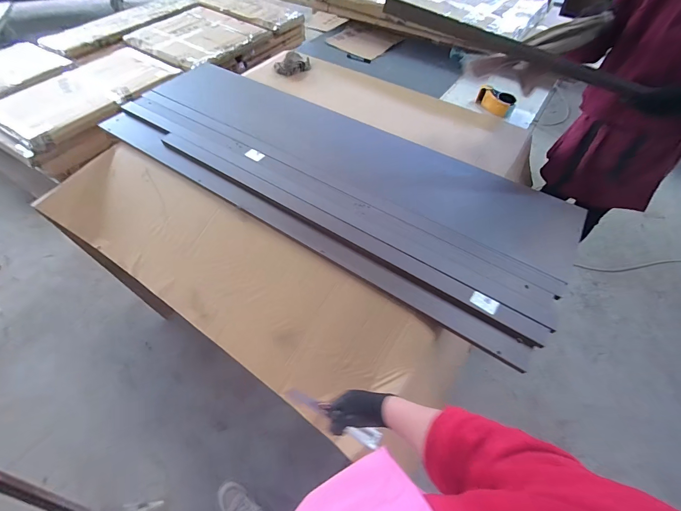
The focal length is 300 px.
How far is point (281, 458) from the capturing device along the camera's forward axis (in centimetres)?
118.4

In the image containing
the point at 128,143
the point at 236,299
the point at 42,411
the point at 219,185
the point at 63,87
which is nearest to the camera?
the point at 236,299

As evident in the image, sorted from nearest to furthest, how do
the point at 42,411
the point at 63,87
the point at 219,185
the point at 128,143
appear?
the point at 219,185, the point at 128,143, the point at 42,411, the point at 63,87

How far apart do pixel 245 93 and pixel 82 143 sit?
49.14 inches

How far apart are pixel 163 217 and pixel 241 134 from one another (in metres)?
0.401

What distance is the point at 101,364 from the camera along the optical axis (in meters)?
1.327

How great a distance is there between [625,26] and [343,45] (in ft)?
3.900

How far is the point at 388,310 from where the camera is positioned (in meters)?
0.761

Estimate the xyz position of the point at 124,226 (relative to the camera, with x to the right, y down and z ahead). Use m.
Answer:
(-0.709, -0.094, 0.980)

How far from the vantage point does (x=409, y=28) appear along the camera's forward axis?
1562mm

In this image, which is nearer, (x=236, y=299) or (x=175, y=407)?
(x=236, y=299)

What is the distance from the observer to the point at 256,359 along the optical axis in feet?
2.557

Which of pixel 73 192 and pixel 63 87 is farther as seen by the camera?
pixel 63 87

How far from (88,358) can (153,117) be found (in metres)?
1.091

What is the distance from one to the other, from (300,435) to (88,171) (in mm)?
1270

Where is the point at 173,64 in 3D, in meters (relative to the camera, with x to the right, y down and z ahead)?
(-1.199, -1.368, 2.138)

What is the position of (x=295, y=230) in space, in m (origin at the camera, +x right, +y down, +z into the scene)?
(-0.129, -0.073, 0.863)

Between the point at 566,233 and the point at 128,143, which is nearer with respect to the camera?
the point at 566,233

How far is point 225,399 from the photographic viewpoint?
1.257m

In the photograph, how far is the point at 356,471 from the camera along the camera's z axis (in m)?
0.319

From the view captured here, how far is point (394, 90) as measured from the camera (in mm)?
1326

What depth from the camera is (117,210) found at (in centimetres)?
100.1

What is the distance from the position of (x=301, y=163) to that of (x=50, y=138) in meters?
1.656
